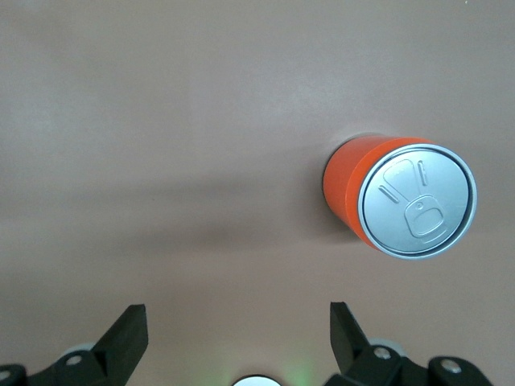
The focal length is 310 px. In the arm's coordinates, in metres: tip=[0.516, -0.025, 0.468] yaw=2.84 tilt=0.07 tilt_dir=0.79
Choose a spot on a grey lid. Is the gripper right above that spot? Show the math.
Grey lid: pixel (417, 203)
Spot straight below the gripper: (259, 181)
Error right in the picture ≈ 0.222 m
Error up in the picture ≈ -0.003 m
Picture right, in the arm's axes = (cos(yaw), sin(yaw)) = (cos(2.84), sin(2.84)) = (-0.955, 0.297)
Picture up, in the arm's axes = (-sin(yaw), cos(yaw)) = (-0.297, -0.955)
Move = error right × picture right + error up × picture up = 0.222 × (-0.955, 0.297) + (-0.003) × (-0.297, -0.955) = (-0.211, 0.069) m
Target = tip + move = (0.516, -0.025) + (-0.211, 0.069) = (0.305, 0.044) m
Length of the move = √((-0.211)² + 0.069²) = 0.222 m
Lined up (within 0.02 m)? 0.222 ≥ 0.02, so no
